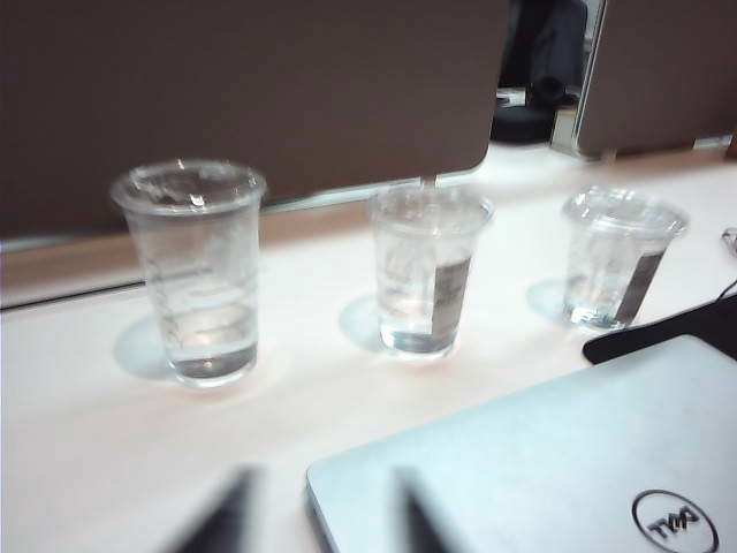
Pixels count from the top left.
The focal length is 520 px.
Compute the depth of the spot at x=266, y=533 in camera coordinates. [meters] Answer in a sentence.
The spot at x=266, y=533 appears at a camera distance of 0.284 meters.
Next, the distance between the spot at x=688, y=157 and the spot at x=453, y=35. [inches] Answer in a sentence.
Measured in 3D, the distance from the spot at x=688, y=157 to the spot at x=453, y=35 is 24.9 inches.
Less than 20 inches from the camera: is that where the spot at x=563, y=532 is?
Yes
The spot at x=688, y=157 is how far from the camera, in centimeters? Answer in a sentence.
From the viewpoint of this photo, the spot at x=688, y=157 is 104.4 centimeters away.
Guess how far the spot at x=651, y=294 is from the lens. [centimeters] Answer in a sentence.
The camera sees the spot at x=651, y=294 at a depth of 53.7 centimeters.
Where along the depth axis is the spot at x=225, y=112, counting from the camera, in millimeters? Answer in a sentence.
Looking through the camera, the spot at x=225, y=112 is about 600 millimeters away.
